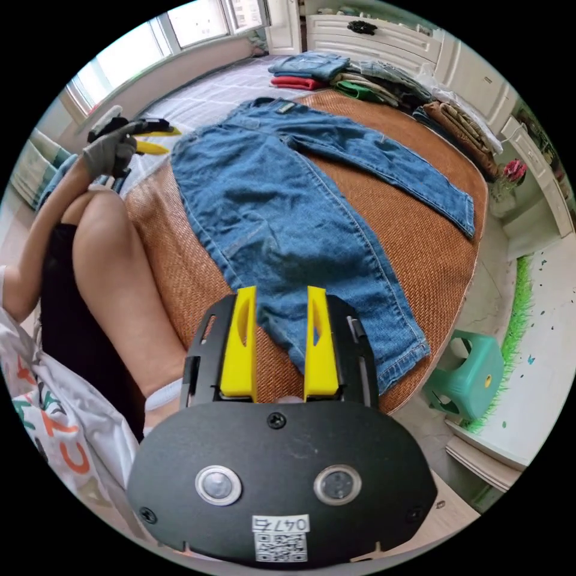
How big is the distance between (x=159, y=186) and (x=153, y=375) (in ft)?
1.302

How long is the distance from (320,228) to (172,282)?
22.5 centimetres

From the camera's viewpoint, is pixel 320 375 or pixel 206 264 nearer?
pixel 320 375

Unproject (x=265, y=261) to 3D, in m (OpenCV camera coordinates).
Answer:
(-0.032, -0.042, 0.208)

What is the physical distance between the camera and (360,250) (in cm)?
20.1

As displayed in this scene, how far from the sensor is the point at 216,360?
6.9cm

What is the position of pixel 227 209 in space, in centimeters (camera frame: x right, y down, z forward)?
(-9.9, -13.1, 23.1)

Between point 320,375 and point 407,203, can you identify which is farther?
point 407,203

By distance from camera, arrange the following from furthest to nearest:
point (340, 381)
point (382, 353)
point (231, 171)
point (231, 171)
point (382, 353)
point (340, 381)

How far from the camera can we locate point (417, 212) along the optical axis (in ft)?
0.743

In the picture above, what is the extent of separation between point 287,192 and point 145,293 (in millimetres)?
259

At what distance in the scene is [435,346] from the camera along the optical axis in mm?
182

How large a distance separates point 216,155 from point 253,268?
0.278 m

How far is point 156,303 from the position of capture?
0.197m

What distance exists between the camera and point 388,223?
22.3 centimetres

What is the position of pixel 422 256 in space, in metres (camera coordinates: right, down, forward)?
(0.202, -0.058, 0.209)

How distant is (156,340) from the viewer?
168 millimetres

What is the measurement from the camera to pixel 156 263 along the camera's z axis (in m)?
0.224

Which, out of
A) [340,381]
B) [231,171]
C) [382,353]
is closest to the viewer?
[340,381]

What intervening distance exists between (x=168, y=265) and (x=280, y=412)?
0.882 ft

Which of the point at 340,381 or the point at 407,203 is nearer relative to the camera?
the point at 340,381

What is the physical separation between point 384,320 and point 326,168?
0.894 ft

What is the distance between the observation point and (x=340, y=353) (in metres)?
0.074
